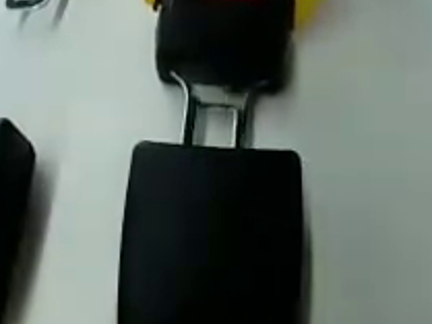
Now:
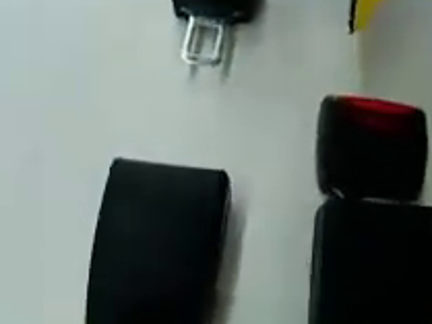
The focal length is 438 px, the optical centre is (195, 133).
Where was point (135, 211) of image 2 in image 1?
out of view
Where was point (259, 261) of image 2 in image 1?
[89, 214]
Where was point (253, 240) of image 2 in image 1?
[83, 188]
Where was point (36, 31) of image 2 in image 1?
out of view
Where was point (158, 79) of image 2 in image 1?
out of view
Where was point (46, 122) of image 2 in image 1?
out of view
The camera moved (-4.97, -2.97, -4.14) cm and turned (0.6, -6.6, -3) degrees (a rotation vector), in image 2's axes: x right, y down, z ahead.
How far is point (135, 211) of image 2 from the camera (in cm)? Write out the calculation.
Match in image 1: out of view, so can't triangulate
Depth ≈ 17.3 cm
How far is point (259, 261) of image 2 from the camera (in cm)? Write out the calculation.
Match in image 1: (89, 214)
Lens distortion: too large to triangulate
Depth ≈ 19.0 cm
